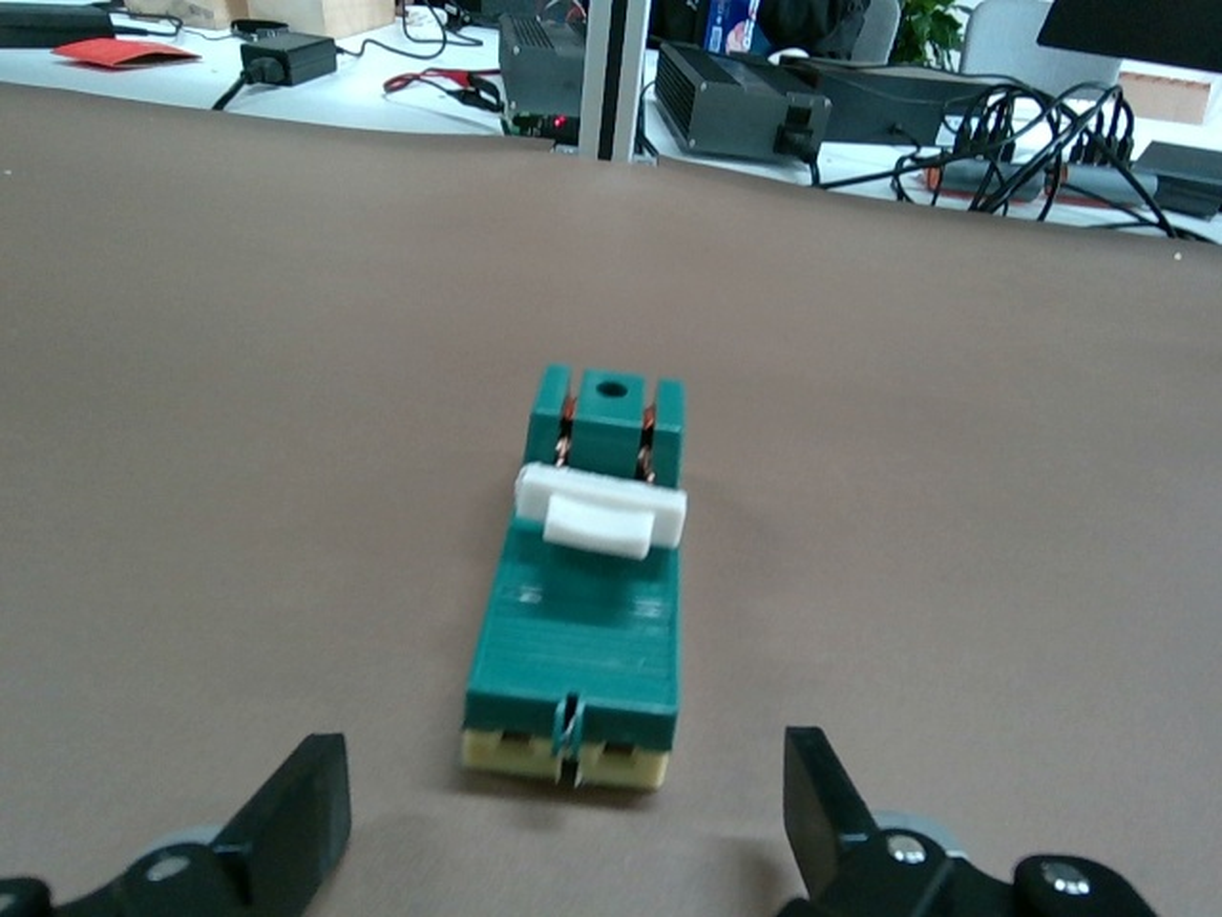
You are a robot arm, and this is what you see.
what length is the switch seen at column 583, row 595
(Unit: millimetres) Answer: 106 millimeters
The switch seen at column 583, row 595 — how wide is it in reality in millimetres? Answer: 42 millimeters
